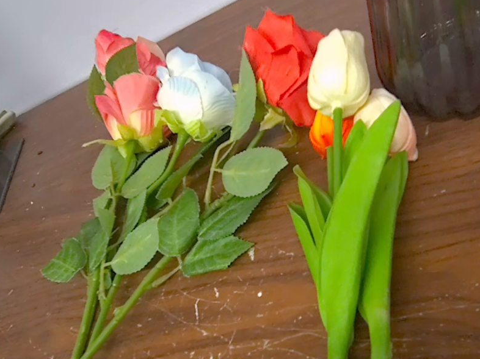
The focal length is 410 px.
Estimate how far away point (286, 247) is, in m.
0.258
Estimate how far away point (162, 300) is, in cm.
28.4
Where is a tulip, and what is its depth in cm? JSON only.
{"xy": [339, 78], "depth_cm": 22.1}
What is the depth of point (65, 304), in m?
0.336
